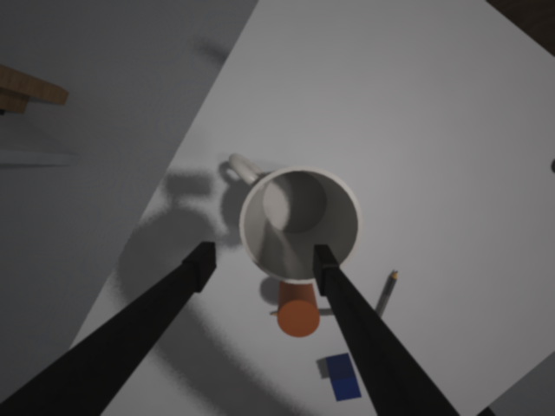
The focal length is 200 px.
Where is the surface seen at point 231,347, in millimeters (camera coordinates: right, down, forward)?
(-67, 205, 286)

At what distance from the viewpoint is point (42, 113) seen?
42.78 inches

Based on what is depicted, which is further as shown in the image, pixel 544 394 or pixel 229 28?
pixel 544 394

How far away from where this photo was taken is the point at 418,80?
0.689 ft

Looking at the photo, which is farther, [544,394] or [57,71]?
[544,394]

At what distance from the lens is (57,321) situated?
1343 mm

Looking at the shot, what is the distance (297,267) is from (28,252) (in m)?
1.97

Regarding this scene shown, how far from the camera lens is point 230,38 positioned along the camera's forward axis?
969 millimetres

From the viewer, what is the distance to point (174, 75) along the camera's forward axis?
1.01m

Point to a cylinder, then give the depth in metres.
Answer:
(297,309), 0.199 metres

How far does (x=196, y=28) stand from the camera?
3.179 ft

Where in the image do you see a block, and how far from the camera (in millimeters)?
(342, 377), 248 millimeters

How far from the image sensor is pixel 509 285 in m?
0.25

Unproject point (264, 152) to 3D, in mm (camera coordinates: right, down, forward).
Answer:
(-15, -67, 232)

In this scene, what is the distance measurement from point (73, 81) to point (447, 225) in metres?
1.69

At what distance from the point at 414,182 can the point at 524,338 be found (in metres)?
0.26

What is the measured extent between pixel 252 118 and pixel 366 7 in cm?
16.0

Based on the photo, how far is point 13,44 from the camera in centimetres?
102.9

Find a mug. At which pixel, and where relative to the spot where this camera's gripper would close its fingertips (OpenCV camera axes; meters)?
[296,218], offset (0.032, -0.019, 0.110)

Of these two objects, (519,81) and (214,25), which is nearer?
(519,81)

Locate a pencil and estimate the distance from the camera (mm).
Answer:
(387, 294), 250 mm
